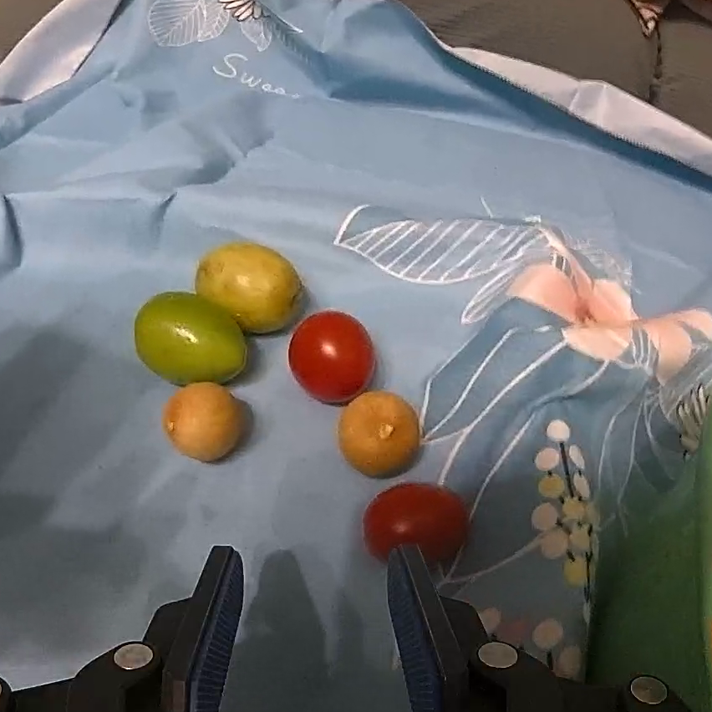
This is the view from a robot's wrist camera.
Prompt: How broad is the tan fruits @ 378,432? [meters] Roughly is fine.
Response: about 0.03 m

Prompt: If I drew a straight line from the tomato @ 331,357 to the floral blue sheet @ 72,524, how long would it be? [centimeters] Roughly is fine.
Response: about 10 cm

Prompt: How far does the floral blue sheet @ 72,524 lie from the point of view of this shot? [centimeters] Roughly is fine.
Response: about 15 cm

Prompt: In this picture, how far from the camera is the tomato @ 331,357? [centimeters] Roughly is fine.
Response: about 17 cm

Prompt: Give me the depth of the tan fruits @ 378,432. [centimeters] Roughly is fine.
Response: about 16 cm

